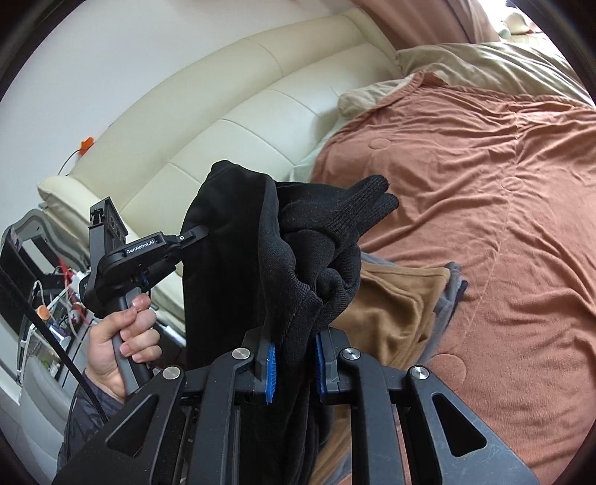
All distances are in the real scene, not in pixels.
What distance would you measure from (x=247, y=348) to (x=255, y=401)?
23mm

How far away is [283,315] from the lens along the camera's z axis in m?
0.091

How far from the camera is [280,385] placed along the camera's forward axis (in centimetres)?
9.4

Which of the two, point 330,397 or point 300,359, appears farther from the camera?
point 300,359

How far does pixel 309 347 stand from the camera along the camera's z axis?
9.5 centimetres

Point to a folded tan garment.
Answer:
(391,309)

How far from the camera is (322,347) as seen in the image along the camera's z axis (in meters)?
0.088

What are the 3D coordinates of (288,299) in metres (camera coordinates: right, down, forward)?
(-0.004, 0.019, 0.090)

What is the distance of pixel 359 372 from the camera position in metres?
0.068

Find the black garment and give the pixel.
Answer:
(260, 254)

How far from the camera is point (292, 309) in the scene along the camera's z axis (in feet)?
0.294

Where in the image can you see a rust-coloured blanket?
[484,186]

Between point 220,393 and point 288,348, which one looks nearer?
point 220,393

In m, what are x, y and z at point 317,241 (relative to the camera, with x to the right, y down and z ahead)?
(0.009, -0.004, 0.106)

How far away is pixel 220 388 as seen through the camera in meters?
0.060

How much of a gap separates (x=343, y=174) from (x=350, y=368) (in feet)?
1.470

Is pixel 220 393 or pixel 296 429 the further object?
pixel 296 429

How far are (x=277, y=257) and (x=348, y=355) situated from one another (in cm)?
4.7

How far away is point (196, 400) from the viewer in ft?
0.204

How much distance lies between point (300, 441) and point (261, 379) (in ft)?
0.216
